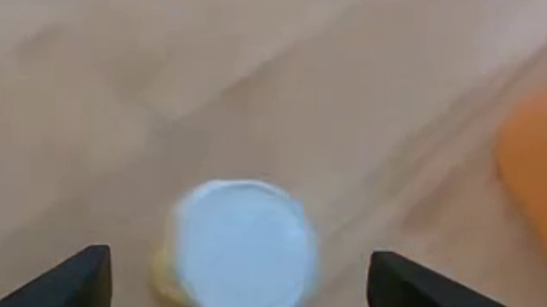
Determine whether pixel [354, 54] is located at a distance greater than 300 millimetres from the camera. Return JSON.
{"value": false}
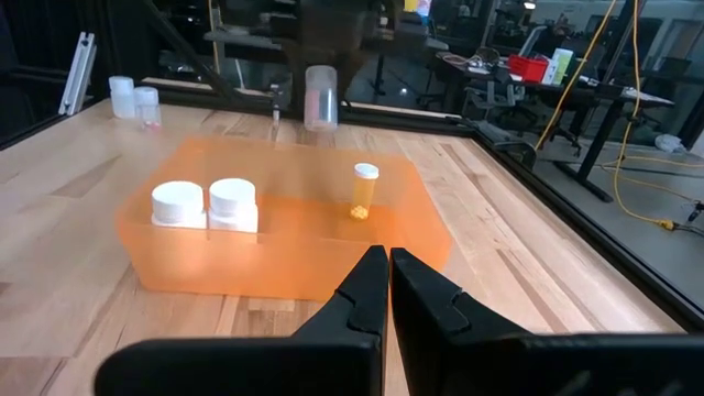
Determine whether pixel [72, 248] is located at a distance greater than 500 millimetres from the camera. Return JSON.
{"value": false}
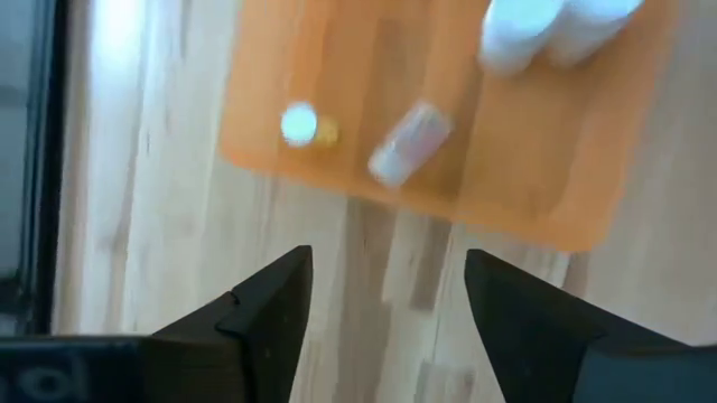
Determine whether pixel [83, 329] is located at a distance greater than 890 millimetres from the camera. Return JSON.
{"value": false}
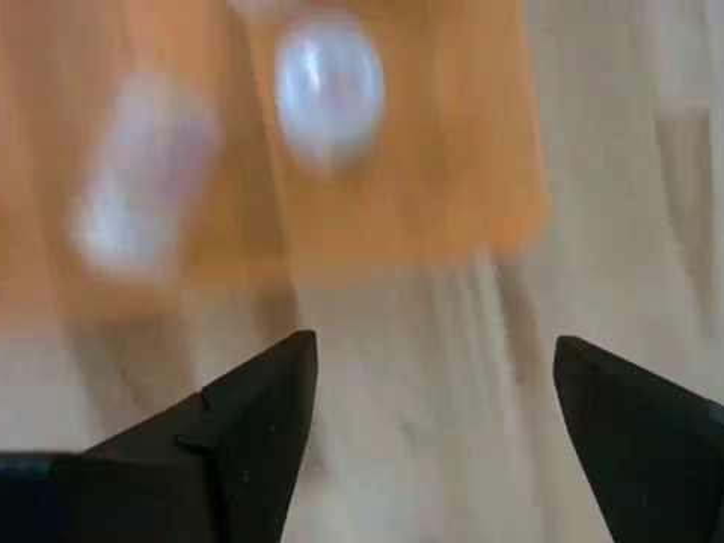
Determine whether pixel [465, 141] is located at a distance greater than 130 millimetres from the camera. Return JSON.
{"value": true}
